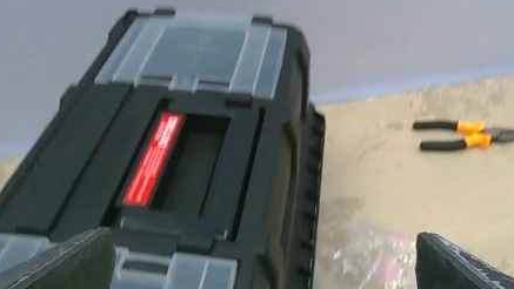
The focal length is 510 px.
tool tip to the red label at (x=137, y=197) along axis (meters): 0.107
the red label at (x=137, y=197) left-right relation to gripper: left
